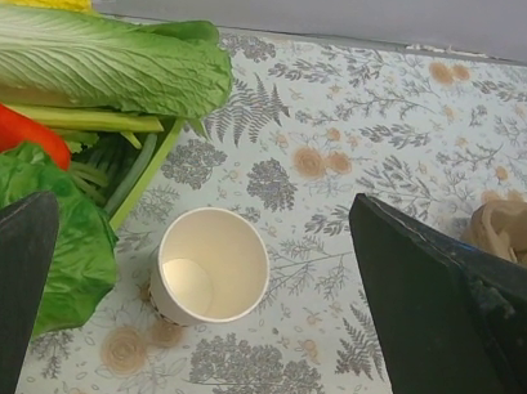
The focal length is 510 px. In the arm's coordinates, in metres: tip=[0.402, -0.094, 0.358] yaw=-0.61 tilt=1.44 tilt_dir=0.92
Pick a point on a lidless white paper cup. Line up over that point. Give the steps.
Lidless white paper cup: at (209, 276)
Going straight down, the gripper lands at: (82, 364)
Error right in the picture ~ 0.107 m
Error up in the picture ~ 0.082 m
Picture right, in the arm's axes = (cos(yaw), sin(yaw)) = (cos(-0.61), sin(-0.61)) = (0.820, -0.573)
Picture up, in the arm's axes = (-sin(yaw), cos(yaw)) = (0.573, 0.820)
Move = error right * picture right + error up * picture up = 0.107 * (0.820, -0.573) + 0.082 * (0.573, 0.820) = (0.135, 0.006) m
New position = tip + move = (0.402, -0.094) + (0.135, 0.006) = (0.537, -0.088) m
Length of the move = sqrt(0.135**2 + 0.006**2) = 0.135 m
Lined up to begin with (within 0.02 m)? 0.135 >= 0.02, so no
